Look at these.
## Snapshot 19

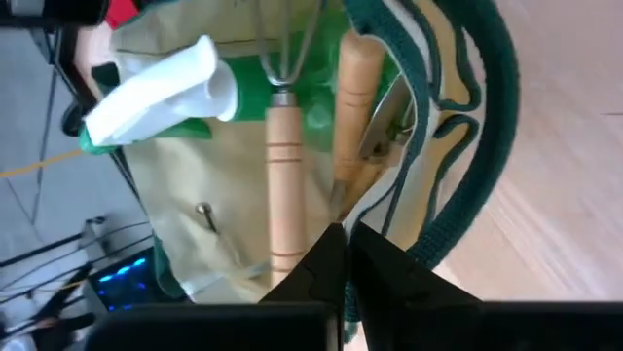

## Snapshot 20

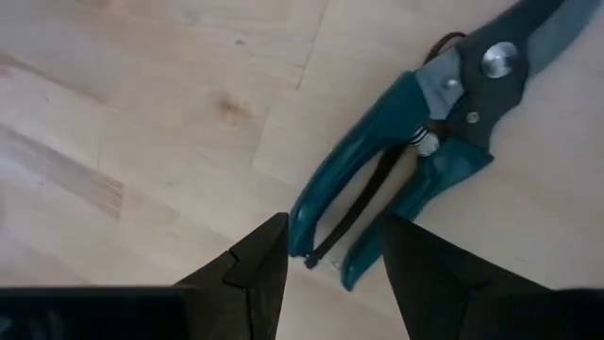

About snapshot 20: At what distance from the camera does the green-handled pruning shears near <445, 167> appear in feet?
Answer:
~0.4 ft
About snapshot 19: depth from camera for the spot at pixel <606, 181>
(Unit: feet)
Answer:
~0.6 ft
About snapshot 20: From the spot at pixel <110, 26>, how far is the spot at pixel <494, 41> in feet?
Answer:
~0.7 ft
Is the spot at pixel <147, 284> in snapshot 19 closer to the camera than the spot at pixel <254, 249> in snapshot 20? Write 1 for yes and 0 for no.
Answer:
0
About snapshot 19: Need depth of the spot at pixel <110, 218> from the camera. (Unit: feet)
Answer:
~8.8 ft
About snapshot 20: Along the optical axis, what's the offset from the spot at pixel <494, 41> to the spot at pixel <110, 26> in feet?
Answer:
~0.2 ft
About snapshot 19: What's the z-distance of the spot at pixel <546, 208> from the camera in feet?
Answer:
~0.6 ft
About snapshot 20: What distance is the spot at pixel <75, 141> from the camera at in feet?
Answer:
~0.7 ft
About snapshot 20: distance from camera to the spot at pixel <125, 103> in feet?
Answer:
~0.6 ft
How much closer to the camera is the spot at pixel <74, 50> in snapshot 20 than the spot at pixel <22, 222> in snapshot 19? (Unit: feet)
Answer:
11.2 ft
